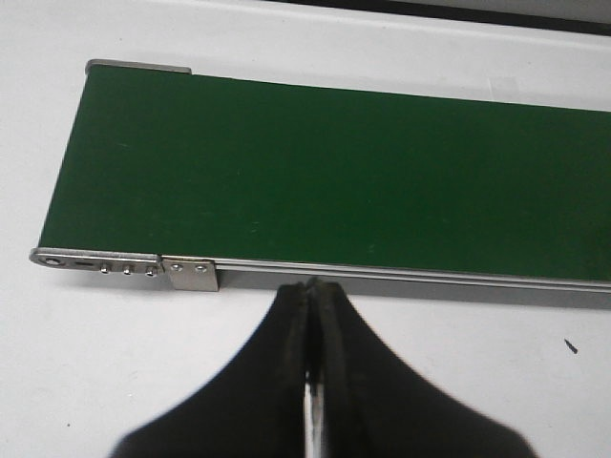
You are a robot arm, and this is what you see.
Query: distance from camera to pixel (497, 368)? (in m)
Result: 0.363 meters
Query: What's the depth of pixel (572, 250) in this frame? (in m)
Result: 0.334 meters
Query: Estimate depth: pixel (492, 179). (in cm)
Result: 35.4 centimeters
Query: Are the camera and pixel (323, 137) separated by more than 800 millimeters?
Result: No
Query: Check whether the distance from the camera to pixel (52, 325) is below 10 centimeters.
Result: No
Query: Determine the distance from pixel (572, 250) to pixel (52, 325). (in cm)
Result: 37.6 centimeters
